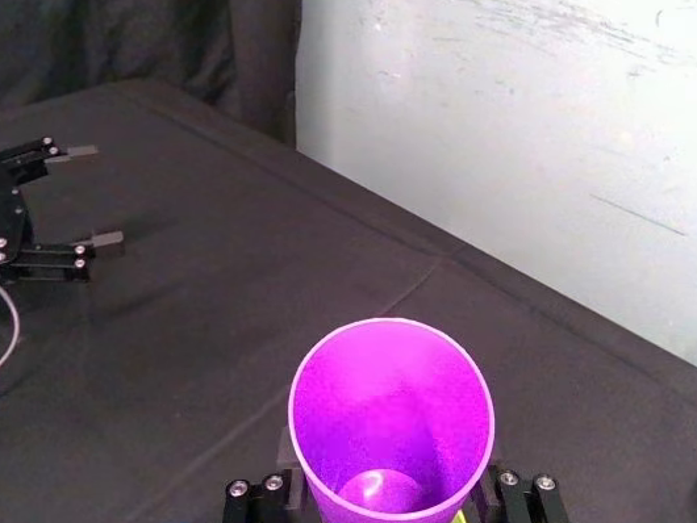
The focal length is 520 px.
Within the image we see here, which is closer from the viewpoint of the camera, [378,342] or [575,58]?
[378,342]

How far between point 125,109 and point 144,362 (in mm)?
455

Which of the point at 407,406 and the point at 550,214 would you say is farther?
the point at 550,214

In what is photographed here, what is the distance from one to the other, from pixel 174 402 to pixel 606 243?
0.583 metres

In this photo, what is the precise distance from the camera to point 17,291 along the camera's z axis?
43.9cm

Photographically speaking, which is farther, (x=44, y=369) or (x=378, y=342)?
(x=44, y=369)

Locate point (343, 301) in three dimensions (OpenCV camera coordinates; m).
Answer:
(-0.004, 0.035, 0.443)

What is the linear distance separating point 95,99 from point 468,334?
622 mm

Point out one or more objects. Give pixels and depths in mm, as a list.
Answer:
- purple cup [391, 429]: 189 mm

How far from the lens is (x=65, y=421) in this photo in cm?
34.6

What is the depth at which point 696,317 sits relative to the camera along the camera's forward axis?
0.642 m

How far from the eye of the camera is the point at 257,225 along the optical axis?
0.522 m

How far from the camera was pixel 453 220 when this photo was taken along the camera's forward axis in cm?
87.4

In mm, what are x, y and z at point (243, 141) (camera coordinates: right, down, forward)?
(-131, -150, 654)

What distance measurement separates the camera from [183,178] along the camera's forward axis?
58.4cm

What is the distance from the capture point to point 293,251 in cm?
49.1

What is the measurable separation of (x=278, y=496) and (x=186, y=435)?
219 mm

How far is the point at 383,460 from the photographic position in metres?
0.202
